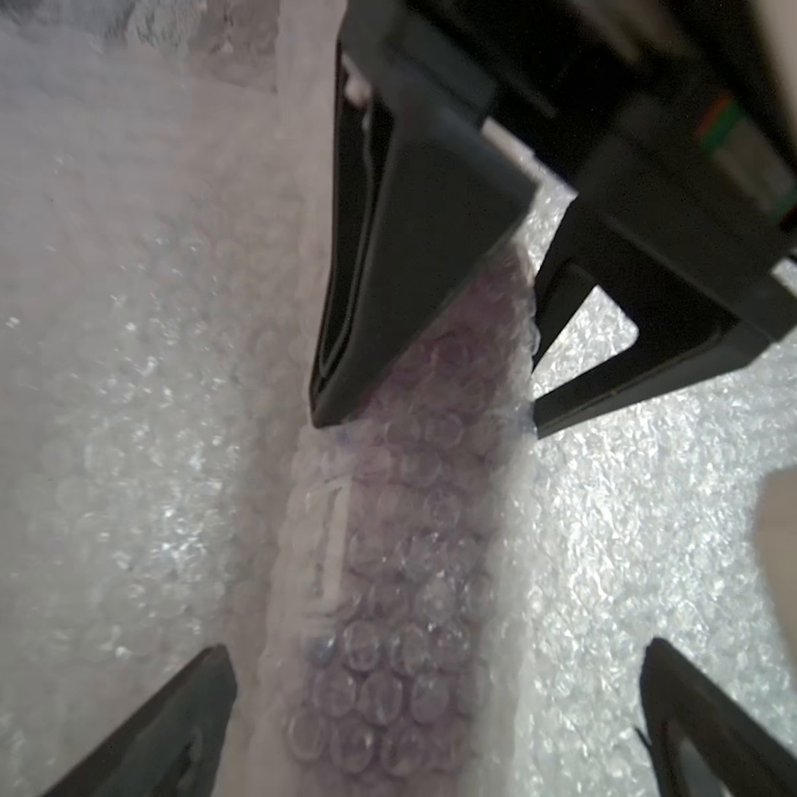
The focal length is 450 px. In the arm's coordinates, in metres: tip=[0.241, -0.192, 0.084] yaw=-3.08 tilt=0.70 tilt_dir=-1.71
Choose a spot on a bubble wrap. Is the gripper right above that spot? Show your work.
Bubble wrap: at (386, 662)
Where the gripper would land: (424, 639)
Offset right in the image ≈ -0.009 m
Offset up in the image ≈ -0.004 m
Image right, in the arm's axes = (cos(yaw), sin(yaw)) = (cos(-3.08), sin(-3.08)) = (-0.998, -0.062)
Image up, in the arm's axes = (-sin(yaw), cos(yaw)) = (0.062, -0.998)
Move = offset right × image right + offset up × image up = -0.009 × (-0.998, -0.062) + (-0.004) × (0.062, -0.998) = (0.009, 0.005) m
New position = tip + move = (0.241, -0.192) + (0.009, 0.005) = (0.250, -0.187) m
Distance to move = √(0.009² + 0.005²) = 0.010 m
Lined up (within 0.02 m)? 0.010 < 0.02, so yes
